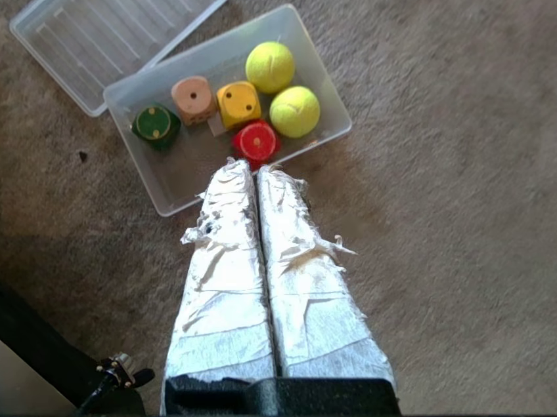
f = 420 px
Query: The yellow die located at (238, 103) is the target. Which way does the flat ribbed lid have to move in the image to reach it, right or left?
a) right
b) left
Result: a) right
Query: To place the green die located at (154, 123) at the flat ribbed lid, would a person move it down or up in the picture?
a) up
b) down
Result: a) up
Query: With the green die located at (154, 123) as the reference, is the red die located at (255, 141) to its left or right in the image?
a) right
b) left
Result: a) right
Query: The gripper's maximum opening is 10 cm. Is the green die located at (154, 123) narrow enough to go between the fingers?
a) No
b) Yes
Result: b) Yes
